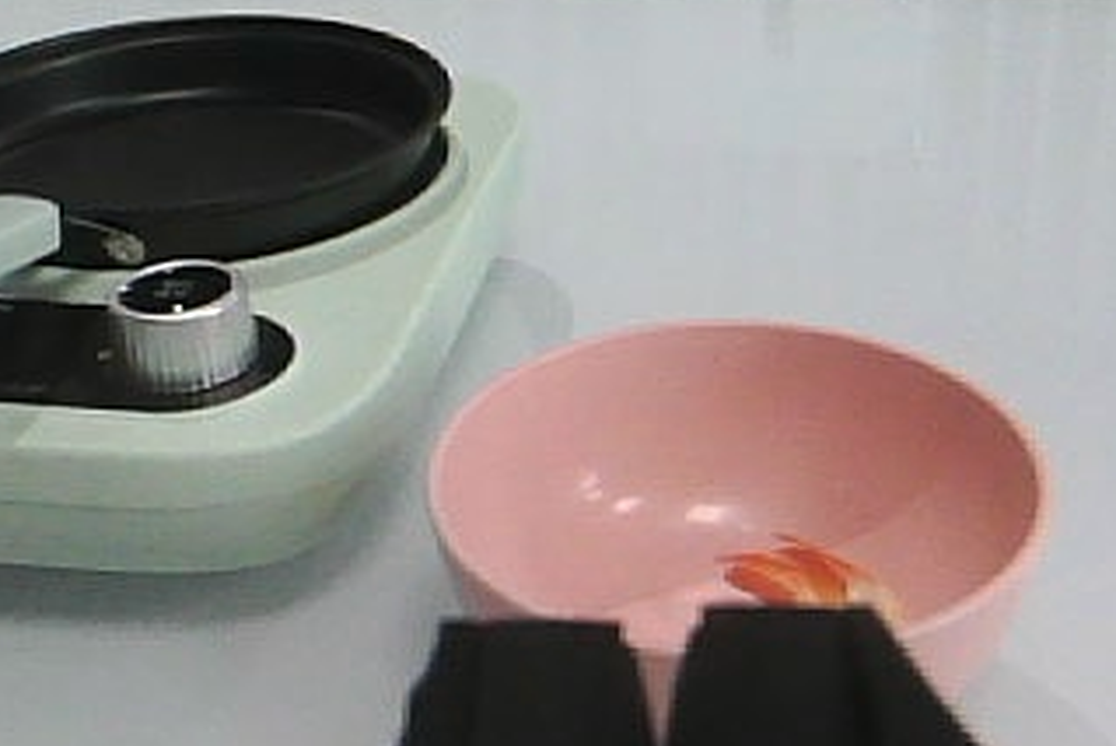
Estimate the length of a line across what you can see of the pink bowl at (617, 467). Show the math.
Real size ≈ 12.7 cm
Edges: (436, 527), (1040, 498)
Apparent size = √((1040 - 436)² + (527 - 498)²) = 605 px
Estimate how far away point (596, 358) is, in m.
0.416
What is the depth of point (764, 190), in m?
0.657
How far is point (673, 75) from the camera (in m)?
0.779
